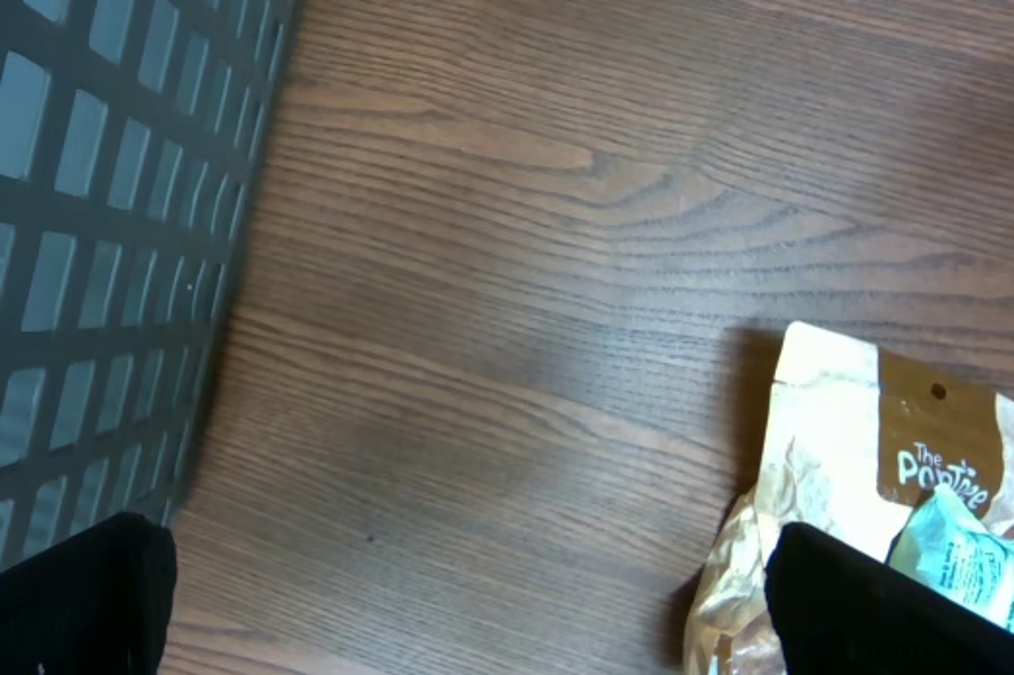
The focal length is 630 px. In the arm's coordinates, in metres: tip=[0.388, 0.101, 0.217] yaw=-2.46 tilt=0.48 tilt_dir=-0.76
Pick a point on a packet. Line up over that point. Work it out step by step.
Packet: at (885, 429)
Where the gripper would land: (491, 402)
Gap right in the picture ~ 0.164 m
Gap up in the picture ~ -0.004 m
Picture right, in the arm's axes = (cos(yaw), sin(yaw)) = (cos(-2.46), sin(-2.46)) = (-0.777, -0.630)
Picture up, in the arm's axes = (-sin(yaw), cos(yaw)) = (0.630, -0.777)
Move = gap right * picture right + gap up * picture up = 0.164 * (-0.777, -0.630) + (-0.004) * (0.630, -0.777) = (-0.130, -0.100) m
New position = tip + move = (0.388, 0.101) + (-0.130, -0.100) = (0.258, 0.001) m
Distance to move = sqrt((-0.130)**2 + (-0.100)**2) = 0.164 m
Lined up already (within 0.02 m)? 0.164 >= 0.02, so no
